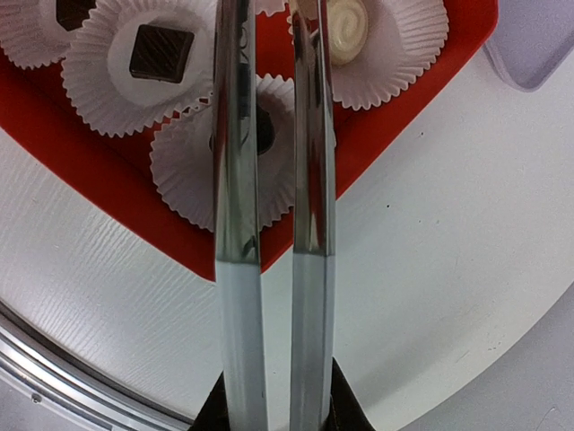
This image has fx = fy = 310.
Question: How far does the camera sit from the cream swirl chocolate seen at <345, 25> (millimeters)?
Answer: 126

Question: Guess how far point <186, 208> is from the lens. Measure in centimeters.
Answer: 14.4

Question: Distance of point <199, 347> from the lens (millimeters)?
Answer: 215

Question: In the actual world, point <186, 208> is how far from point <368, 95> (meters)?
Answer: 0.102

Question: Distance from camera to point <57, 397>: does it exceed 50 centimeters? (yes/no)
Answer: no

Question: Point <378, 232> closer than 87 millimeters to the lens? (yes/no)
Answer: no

